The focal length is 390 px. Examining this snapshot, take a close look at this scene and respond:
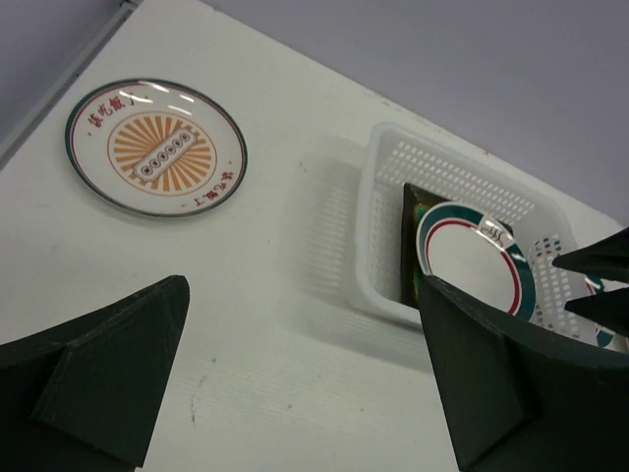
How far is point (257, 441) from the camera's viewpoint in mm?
369

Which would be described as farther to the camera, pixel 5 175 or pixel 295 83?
pixel 295 83

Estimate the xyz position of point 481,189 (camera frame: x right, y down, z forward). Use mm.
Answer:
(242, -77, 563)

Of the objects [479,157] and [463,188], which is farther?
[479,157]

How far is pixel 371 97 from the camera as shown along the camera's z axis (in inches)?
26.51

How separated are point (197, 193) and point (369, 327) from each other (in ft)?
0.86

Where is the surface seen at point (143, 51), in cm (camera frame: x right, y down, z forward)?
(-23.6, -25.8, 51.7)

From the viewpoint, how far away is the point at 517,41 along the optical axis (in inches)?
22.57

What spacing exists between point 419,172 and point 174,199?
329 mm

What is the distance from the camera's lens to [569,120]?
66.7 centimetres

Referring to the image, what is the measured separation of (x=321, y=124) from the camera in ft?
1.95

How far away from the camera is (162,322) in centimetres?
12.6

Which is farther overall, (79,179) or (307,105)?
(307,105)

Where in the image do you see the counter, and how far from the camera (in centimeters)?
(306, 384), 41.1 centimeters

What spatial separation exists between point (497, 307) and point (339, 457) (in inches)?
11.00

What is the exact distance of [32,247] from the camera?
0.36m

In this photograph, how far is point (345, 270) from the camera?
49.4cm

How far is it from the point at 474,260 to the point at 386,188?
0.16 meters
